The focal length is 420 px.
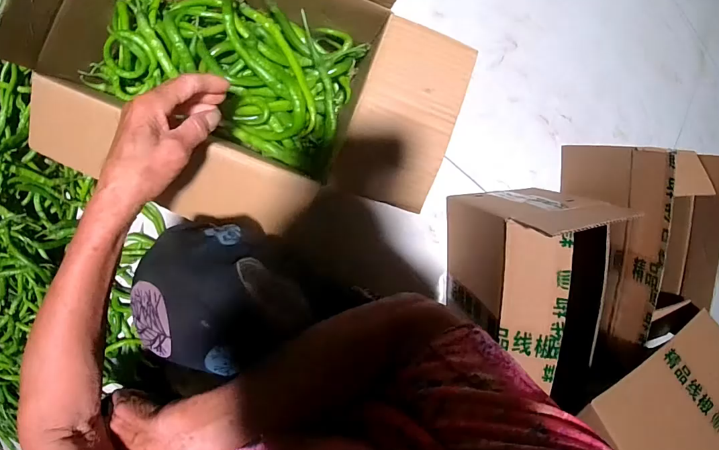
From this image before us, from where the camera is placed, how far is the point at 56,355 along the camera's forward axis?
0.24 m

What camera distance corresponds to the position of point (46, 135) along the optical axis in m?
0.36

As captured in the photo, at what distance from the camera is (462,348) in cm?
28.9

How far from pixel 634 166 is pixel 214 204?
637 mm

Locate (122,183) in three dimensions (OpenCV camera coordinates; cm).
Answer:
(-17.2, -2.7, 26.6)

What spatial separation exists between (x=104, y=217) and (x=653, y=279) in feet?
2.38

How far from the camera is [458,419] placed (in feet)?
0.80

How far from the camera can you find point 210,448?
277mm

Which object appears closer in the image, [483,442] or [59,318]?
[483,442]

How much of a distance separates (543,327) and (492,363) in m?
0.33

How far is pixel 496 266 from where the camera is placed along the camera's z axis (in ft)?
1.89

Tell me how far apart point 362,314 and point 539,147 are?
0.62m

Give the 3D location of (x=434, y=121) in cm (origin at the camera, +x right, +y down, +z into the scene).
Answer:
(7.4, -9.7, 38.5)

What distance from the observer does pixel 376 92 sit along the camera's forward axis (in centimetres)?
38.0

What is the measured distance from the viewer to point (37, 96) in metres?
0.33

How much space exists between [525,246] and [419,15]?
44.9 centimetres

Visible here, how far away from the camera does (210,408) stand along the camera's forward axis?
0.29m

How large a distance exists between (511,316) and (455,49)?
37.7cm

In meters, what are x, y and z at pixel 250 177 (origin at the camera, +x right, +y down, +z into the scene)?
(-0.104, -0.044, 0.384)
